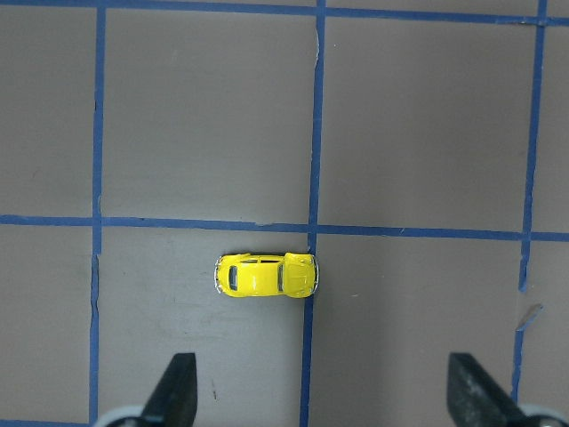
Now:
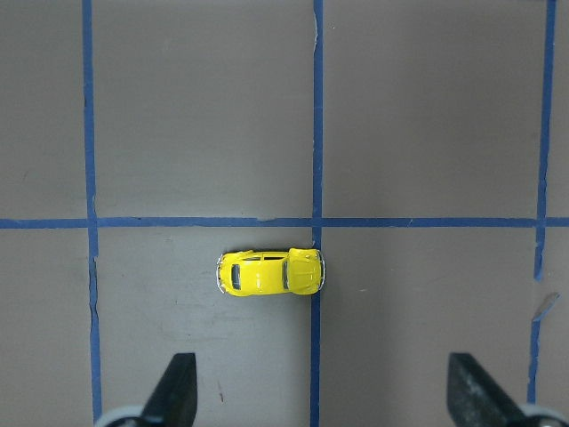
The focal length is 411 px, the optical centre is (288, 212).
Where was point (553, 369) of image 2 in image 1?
[535, 378]
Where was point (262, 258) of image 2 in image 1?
[259, 261]
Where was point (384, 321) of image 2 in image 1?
[374, 326]
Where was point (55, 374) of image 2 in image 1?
[54, 368]
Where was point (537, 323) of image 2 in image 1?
[521, 333]
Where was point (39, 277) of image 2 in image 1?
[43, 272]
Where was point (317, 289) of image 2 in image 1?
[311, 293]
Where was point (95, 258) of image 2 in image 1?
[98, 256]
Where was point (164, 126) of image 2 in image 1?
[170, 132]
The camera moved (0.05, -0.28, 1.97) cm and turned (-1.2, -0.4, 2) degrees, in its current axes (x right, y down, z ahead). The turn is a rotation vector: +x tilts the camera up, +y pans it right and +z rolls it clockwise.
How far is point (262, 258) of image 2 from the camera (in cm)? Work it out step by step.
In image 1: (259, 261)
Lens distortion: small
Corrected for the turn = (259, 261) rotated by (1.2, 0.4, -2) degrees = (264, 253)
Disparity in y = 253 − 258 = -5 px, too small to triangulate
Depth by eye ≈ 41.4 cm
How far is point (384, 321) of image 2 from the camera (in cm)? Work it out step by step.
In image 1: (374, 326)
Lens distortion: small
Corrected for the turn = (374, 326) rotated by (1.2, 0.4, -2) degrees = (380, 314)
Disparity in y = 314 − 321 = -7 px, too small to triangulate
Depth by eye ≈ 45.0 cm
